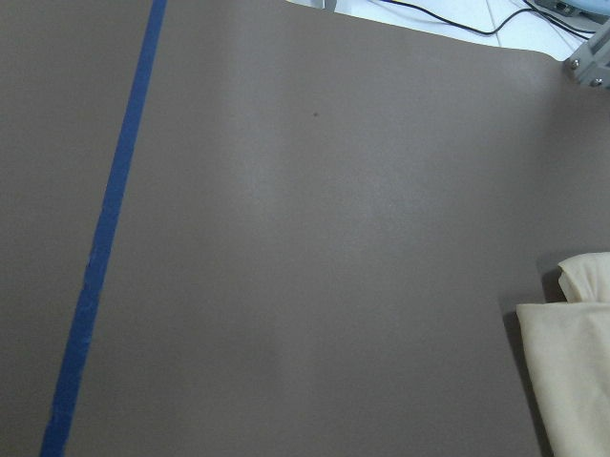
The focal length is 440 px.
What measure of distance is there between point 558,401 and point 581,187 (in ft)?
0.585

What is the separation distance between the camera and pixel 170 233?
9.91 inches

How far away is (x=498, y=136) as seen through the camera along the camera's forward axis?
0.355 meters

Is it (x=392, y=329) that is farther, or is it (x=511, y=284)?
(x=511, y=284)

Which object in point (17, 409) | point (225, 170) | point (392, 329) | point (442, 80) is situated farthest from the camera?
point (442, 80)

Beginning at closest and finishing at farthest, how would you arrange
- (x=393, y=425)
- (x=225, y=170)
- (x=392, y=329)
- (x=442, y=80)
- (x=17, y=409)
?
(x=17, y=409) → (x=393, y=425) → (x=392, y=329) → (x=225, y=170) → (x=442, y=80)

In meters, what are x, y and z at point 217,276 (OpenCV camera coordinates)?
(-0.049, 0.027, 0.247)

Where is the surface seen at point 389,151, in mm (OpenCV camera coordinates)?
(61, -56, 320)

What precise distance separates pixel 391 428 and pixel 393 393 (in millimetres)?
18

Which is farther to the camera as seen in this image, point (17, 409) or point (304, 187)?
point (304, 187)

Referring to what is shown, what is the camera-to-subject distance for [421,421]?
0.238 meters

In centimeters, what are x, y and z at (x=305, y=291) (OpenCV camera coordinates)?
(0.1, 3.6, 25.6)

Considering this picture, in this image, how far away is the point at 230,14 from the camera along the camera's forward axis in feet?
1.125

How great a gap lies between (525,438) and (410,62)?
28.6 cm

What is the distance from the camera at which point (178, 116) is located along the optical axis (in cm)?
28.9

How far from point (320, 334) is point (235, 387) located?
0.054 metres

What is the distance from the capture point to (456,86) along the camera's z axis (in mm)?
370

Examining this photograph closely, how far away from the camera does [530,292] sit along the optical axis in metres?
0.294

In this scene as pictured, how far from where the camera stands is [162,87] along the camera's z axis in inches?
11.67

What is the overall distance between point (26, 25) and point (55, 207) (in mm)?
141

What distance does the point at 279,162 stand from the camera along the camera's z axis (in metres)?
0.292

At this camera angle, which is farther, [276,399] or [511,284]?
[511,284]

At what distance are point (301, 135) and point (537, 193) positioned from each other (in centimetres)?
18.6
